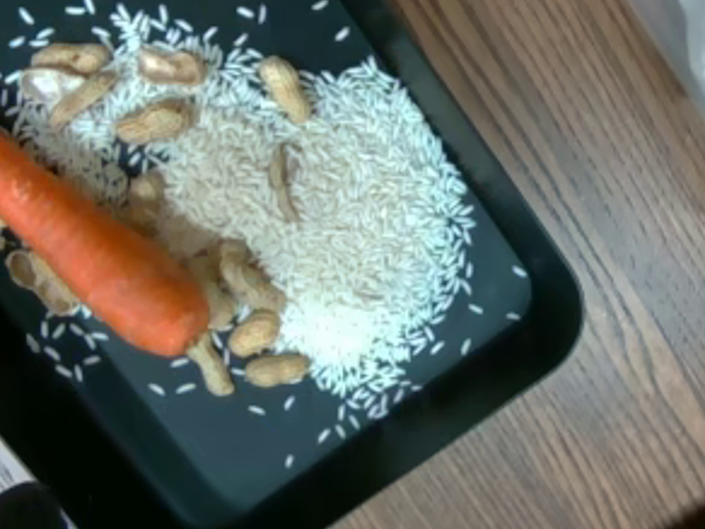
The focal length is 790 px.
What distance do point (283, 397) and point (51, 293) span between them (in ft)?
0.31

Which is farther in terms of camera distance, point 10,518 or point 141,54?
point 141,54

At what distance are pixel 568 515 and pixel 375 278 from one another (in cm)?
12.7

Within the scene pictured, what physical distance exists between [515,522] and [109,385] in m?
0.17

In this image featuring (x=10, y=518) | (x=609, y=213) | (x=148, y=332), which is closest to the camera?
(x=10, y=518)

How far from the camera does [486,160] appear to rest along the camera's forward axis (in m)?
0.28

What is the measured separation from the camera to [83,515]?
11.22 inches

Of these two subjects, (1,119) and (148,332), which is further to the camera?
(1,119)

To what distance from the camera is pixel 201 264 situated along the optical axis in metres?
0.29

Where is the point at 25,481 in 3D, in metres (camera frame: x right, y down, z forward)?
(-0.125, 0.084, 0.321)

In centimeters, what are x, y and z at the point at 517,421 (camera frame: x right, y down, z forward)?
(6.7, 6.3, 30.9)

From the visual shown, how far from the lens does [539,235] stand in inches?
10.99

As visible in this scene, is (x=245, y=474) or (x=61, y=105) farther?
(x=245, y=474)

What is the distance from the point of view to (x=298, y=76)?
28.8 centimetres

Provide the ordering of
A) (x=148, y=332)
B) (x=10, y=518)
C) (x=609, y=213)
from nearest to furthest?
1. (x=10, y=518)
2. (x=148, y=332)
3. (x=609, y=213)

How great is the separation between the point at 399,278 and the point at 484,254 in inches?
1.31

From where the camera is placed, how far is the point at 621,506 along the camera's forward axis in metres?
0.31

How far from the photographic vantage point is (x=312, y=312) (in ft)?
0.98

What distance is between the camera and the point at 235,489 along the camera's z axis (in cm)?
31.7

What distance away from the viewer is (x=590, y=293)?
300mm

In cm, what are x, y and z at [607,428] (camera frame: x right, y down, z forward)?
(10.3, 6.6, 30.7)

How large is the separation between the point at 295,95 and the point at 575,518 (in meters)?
0.20

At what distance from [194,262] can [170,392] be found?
5.4 centimetres
